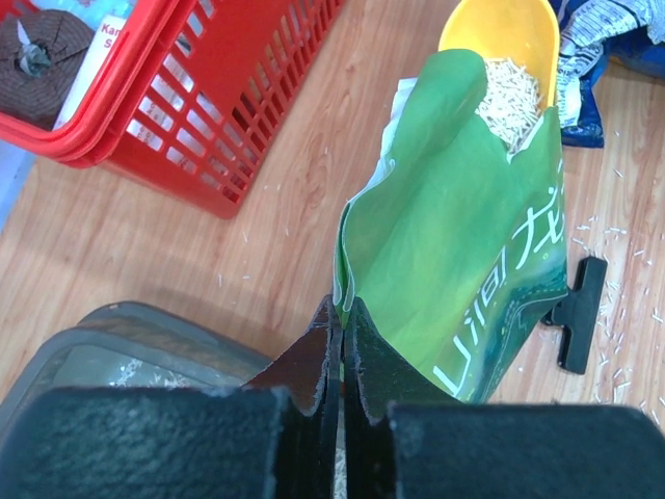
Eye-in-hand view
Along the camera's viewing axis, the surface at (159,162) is 31 centimeters out.
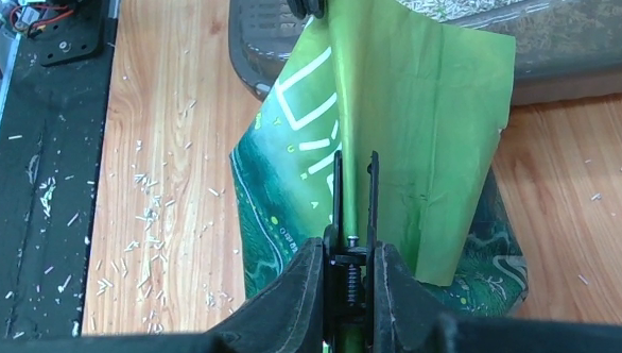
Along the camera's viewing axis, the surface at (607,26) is 26 centimeters out.
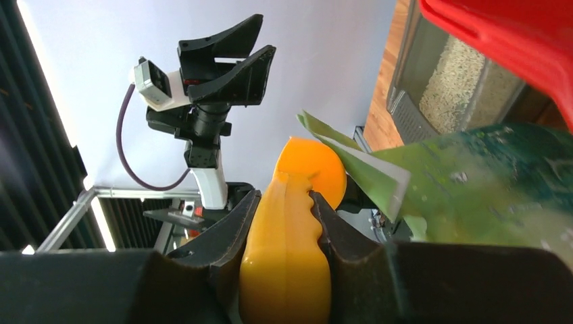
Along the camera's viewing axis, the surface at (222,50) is 41 centimeters out.
